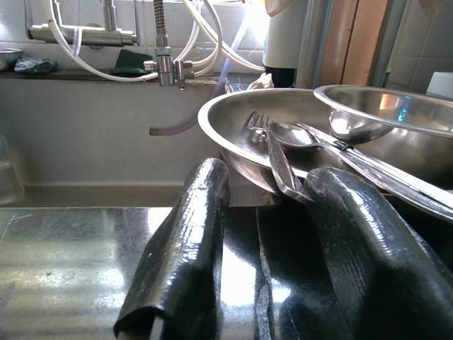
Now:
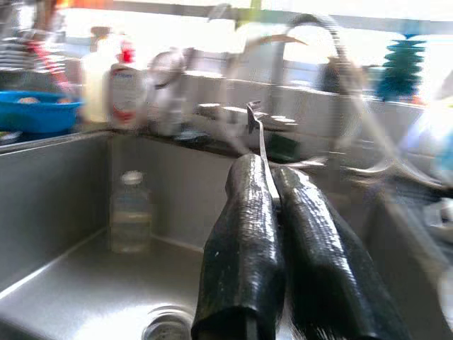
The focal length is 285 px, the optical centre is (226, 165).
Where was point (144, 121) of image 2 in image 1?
out of view
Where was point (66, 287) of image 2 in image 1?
out of view
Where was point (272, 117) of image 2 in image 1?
[110, 31]
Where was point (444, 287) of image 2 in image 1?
hidden
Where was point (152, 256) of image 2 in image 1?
[29, 202]
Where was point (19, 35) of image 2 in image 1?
out of view
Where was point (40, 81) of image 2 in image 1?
out of view
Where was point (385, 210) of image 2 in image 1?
hidden
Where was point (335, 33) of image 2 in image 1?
out of view
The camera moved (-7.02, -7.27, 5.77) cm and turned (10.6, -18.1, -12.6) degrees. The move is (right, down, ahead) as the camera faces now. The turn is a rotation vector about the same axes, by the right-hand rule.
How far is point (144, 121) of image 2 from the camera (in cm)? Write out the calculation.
Same point in image 1: out of view, so can't triangulate
Depth: about 61.3 cm
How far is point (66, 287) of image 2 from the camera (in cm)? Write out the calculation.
Same point in image 1: out of view, so can't triangulate
Depth: about 48.7 cm
